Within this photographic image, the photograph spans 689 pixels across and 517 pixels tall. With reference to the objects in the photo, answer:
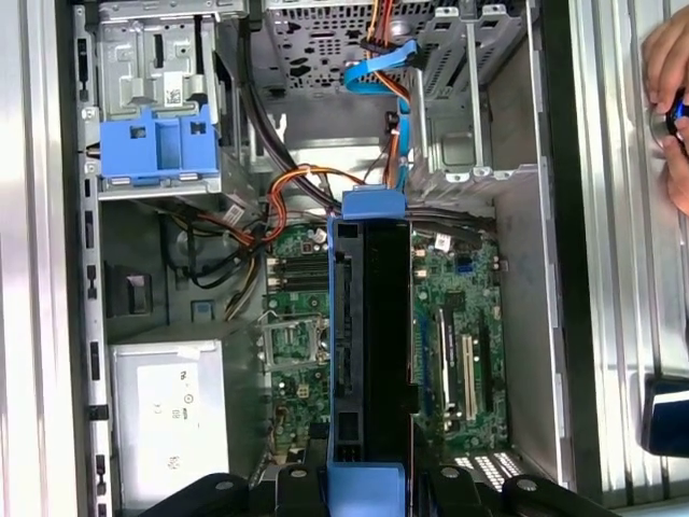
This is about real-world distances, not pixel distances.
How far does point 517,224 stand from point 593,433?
189 millimetres

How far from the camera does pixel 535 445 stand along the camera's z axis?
1.269ft

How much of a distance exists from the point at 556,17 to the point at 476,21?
54 mm

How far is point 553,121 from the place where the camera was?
292 millimetres

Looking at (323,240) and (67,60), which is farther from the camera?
(323,240)

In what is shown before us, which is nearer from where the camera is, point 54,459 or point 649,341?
point 54,459

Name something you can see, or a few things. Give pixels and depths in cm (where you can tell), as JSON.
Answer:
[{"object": "motherboard", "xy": [463, 346]}, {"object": "disk", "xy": [373, 346], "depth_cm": 12.7}, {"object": "power supply", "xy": [167, 420], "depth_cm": 30.2}, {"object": "open computer case", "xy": [551, 323], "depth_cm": 29.5}]

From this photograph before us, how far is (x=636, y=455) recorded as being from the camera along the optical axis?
461 millimetres

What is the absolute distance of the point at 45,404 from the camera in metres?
0.304

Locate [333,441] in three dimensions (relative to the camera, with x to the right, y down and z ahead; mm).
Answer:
(-3, 53, 126)

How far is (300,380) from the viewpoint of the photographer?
1.450ft

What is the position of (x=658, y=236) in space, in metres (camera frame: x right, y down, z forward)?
(0.349, -0.030, 0.468)

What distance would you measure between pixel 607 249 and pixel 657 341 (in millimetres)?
116

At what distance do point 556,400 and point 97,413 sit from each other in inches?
12.57

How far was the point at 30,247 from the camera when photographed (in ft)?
1.515

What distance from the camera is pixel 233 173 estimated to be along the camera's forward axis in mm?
340

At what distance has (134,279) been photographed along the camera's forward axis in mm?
307

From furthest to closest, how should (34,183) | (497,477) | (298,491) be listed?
1. (34,183)
2. (497,477)
3. (298,491)
